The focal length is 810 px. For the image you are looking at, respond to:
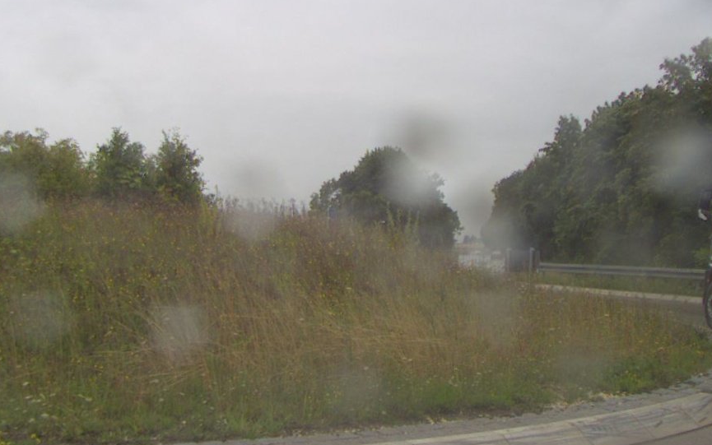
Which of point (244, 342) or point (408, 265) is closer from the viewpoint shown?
point (244, 342)

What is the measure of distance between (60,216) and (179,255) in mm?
1978

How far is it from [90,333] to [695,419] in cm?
531

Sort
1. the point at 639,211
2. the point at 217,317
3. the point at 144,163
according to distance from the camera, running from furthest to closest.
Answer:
the point at 639,211
the point at 144,163
the point at 217,317

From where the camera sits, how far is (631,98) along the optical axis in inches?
1851

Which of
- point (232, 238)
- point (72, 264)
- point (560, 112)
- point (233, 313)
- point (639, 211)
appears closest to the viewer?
point (233, 313)

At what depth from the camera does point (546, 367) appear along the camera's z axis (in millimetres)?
7638

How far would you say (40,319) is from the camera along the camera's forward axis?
285 inches

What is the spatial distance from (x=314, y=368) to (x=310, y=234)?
4.56 metres

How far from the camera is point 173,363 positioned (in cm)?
671

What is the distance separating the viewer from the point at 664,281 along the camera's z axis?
2845 cm

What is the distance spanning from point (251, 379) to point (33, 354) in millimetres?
1937

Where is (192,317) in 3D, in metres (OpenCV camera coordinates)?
(-1.64, 0.92, 7.91)

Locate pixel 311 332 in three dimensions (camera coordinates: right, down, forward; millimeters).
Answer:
(-457, 1061, 8092)

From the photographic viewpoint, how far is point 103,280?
7.74m

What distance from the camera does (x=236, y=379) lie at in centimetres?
640

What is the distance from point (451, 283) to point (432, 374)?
5.66 meters

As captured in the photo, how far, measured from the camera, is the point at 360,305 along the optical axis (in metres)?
9.17

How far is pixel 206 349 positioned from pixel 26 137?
9571 millimetres

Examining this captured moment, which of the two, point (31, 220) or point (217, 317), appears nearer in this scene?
point (217, 317)

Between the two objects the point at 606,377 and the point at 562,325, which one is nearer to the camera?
the point at 606,377

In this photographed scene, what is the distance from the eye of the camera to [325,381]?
660 cm

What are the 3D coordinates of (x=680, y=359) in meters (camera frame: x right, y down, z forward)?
(3.58, 1.48, 9.57)
